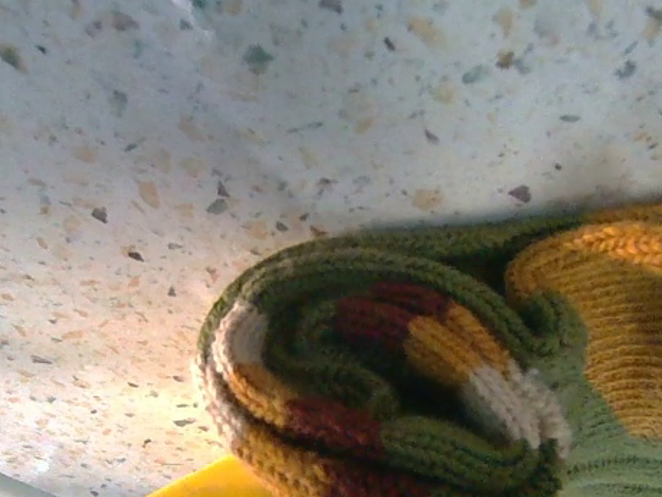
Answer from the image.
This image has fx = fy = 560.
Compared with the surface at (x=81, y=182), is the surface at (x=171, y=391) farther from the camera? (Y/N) Y
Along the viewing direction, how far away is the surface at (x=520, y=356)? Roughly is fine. 3in
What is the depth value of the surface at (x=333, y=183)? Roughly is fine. 3in
